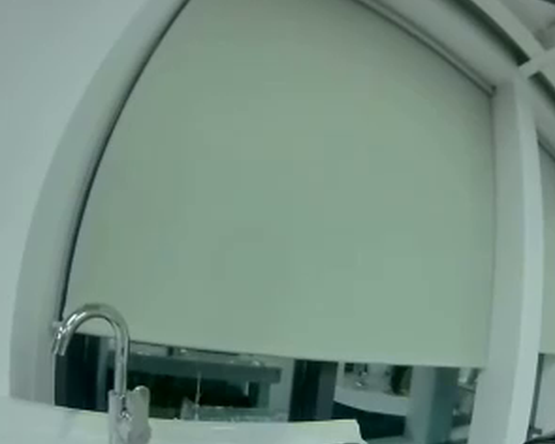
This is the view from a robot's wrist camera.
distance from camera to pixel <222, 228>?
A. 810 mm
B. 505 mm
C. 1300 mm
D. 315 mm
A

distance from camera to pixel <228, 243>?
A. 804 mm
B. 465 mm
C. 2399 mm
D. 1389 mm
A

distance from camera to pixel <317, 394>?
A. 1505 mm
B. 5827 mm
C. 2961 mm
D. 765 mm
D

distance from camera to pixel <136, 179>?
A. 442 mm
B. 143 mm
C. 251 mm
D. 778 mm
D

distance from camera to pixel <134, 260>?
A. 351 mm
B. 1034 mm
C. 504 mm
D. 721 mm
D

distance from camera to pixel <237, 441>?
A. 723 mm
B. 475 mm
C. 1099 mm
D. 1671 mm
B

